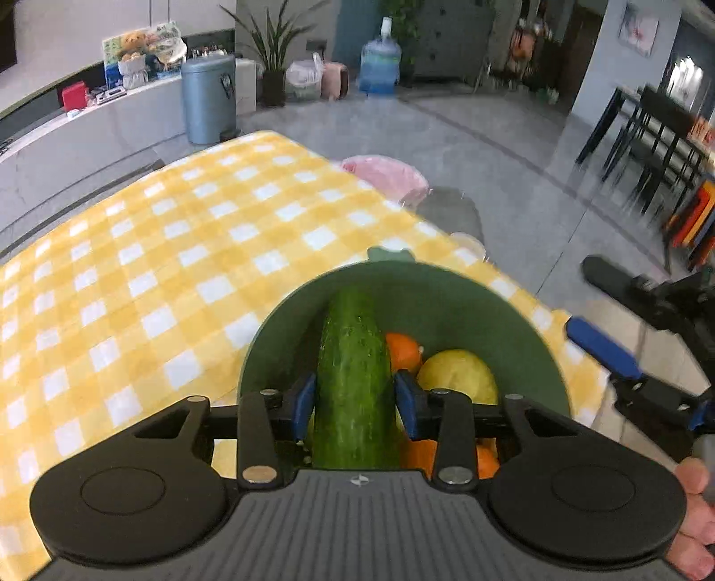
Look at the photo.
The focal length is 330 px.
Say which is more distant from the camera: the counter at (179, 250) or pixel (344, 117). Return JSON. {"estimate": "pixel (344, 117)"}
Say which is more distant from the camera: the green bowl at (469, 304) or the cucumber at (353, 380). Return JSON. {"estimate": "green bowl"}
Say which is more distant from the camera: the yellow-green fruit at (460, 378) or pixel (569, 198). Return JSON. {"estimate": "pixel (569, 198)"}
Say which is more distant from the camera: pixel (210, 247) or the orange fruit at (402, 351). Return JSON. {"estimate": "pixel (210, 247)"}
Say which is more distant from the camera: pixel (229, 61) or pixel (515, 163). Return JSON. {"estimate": "pixel (515, 163)"}
